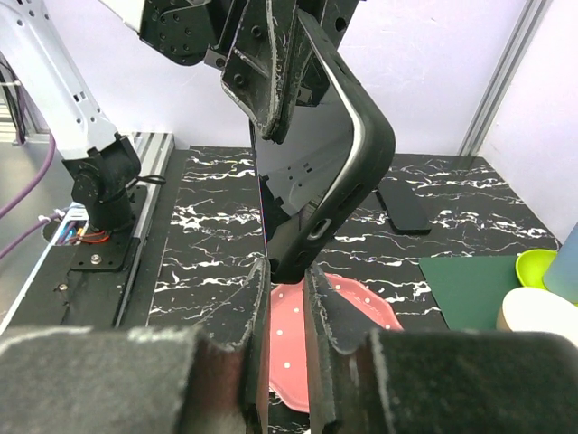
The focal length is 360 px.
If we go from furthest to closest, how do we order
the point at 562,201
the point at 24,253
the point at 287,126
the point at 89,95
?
1. the point at 562,201
2. the point at 24,253
3. the point at 89,95
4. the point at 287,126

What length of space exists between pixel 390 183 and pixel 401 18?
1.057 feet

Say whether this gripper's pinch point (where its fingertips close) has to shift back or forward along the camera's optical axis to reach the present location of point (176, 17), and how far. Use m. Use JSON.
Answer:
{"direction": "forward", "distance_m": 0.146}

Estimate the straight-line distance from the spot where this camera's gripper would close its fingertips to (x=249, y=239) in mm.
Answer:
433

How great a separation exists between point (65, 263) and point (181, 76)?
1.418ft

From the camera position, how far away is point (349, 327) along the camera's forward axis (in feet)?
0.26

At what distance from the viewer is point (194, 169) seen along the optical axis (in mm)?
710

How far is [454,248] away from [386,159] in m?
0.57

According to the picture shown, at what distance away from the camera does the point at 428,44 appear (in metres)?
0.72

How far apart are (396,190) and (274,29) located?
573 millimetres

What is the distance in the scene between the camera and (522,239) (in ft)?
2.11

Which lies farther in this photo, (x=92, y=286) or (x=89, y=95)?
(x=92, y=286)

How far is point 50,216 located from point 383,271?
539 millimetres

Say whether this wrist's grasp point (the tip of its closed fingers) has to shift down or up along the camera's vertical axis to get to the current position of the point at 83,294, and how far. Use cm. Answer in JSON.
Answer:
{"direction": "down", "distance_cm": 7.8}

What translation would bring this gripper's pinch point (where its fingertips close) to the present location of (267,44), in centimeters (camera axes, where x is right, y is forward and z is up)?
(-1.2, 5.1, 11.9)

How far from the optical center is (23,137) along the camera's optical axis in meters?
0.72

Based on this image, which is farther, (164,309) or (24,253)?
(24,253)

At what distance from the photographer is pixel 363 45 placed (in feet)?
2.34

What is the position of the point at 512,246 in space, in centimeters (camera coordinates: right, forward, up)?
(39.3, 62.6, -4.6)

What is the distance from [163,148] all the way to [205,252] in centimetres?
32.4

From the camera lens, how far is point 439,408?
0.03 meters

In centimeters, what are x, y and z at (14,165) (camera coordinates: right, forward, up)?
(-52.4, 66.0, 10.4)

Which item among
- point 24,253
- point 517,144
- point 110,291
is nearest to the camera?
point 110,291

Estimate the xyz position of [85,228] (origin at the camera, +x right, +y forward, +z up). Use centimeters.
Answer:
(-32.9, 55.6, -1.2)

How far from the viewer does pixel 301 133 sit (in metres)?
0.15

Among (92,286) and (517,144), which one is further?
(517,144)

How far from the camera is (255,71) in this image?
207mm
